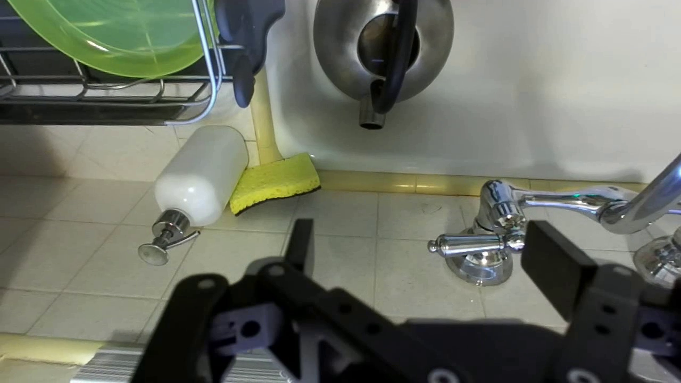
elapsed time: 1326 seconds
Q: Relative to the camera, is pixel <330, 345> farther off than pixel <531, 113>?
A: nope
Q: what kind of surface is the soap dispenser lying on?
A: a tiled kitchen counter
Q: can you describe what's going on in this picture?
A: it's a view from above of a sink area, with a metal kettle in the basin and a chrome faucet off to the right. a dispenser with a metal pump is lying on its side next to a sponge, and there's a dish rack in the top left corner. dark gripper parts stick into view along the bottom.
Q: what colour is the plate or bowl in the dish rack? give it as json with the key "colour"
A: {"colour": "green"}
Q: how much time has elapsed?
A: 1326 seconds have elapsed.
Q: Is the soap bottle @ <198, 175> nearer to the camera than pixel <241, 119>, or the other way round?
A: the soap bottle @ <198, 175>
